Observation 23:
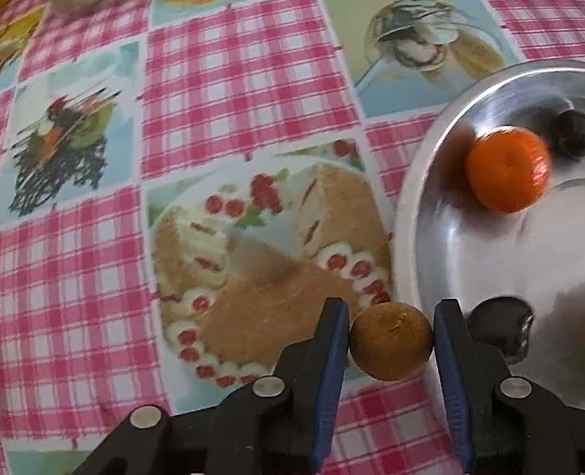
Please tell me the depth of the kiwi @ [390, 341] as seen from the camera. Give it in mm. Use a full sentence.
The kiwi @ [390, 341] sits 109 mm from the camera.
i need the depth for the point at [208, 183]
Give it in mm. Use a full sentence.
The camera is separated from the point at [208, 183] by 204 mm.
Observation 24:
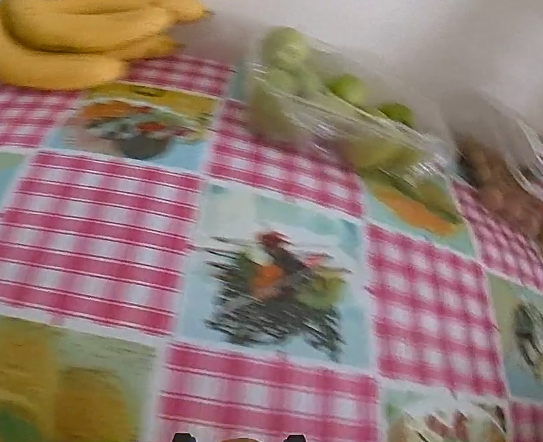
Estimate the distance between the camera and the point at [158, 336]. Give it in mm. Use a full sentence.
The point at [158, 336] lies at roughly 195 mm from the camera.
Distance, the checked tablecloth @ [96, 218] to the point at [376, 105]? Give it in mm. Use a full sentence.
The distance separating the checked tablecloth @ [96, 218] and the point at [376, 105] is roughly 296 mm.
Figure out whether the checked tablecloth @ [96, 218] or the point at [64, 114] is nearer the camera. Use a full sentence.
Of the point at [64, 114] and the checked tablecloth @ [96, 218], the one in front from the camera's view is the checked tablecloth @ [96, 218].
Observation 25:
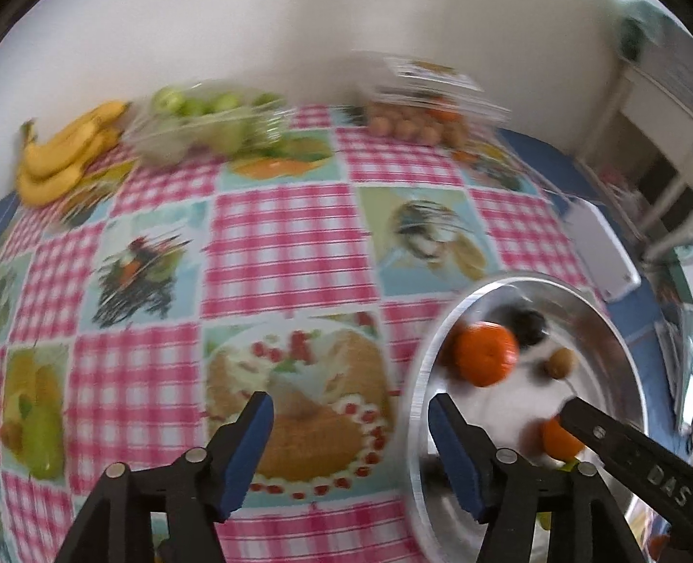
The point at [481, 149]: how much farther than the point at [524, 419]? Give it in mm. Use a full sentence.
Seen from the camera, the point at [481, 149] lies further off than the point at [524, 419] by about 186 mm.
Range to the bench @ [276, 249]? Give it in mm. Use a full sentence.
The distance between the camera and the bench @ [276, 249] comes out to 216 mm.
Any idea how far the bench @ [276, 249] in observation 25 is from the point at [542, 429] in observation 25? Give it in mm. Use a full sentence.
From the bench @ [276, 249] in observation 25 to the point at [542, 429] in observation 25 it is 238 mm.
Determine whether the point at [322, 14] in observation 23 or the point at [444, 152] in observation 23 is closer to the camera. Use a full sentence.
Of the point at [322, 14] in observation 23 and the point at [444, 152] in observation 23, the one in front from the camera's view is the point at [444, 152] in observation 23.
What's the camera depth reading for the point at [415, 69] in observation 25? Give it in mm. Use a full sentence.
The camera is separated from the point at [415, 69] in observation 25 by 275 mm.
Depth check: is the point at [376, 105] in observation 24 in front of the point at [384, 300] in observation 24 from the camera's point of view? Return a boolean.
False
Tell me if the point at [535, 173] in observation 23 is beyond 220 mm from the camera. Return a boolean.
False
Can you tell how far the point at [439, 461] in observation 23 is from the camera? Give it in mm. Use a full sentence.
As far as I can tell, the point at [439, 461] in observation 23 is 145 mm from the camera.
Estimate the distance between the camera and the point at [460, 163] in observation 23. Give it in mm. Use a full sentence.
Looking through the camera, the point at [460, 163] in observation 23 is about 175 mm away.
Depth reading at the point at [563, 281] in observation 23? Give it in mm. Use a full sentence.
The depth of the point at [563, 281] in observation 23 is 163 mm.
